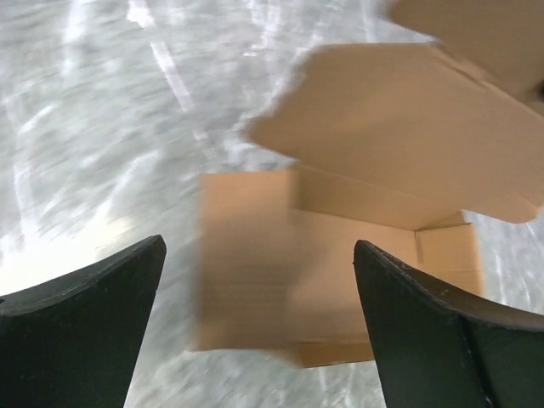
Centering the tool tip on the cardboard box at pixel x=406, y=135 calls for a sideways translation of seven centimetres right.
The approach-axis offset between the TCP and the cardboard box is five centimetres.
